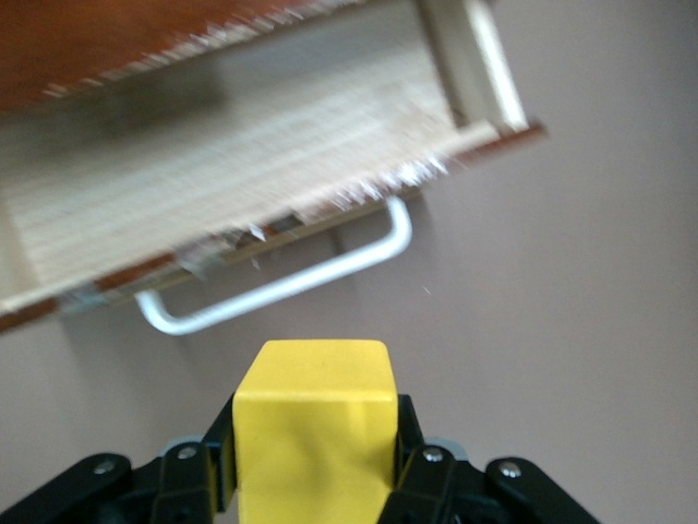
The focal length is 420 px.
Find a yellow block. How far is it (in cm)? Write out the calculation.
Location: (316, 401)
Opposite edges: (235, 432), (396, 432)
Span in the image = 396 - 235 = 161 px
Real span ~ 5.0 cm
Depth = focal length * real span / span in the image = 420 * 5.0 / 161 = 13.0 cm
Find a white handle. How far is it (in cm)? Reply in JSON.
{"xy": [386, 248], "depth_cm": 25.8}
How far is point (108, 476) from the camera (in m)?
0.105
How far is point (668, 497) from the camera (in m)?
0.442
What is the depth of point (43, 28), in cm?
18.8
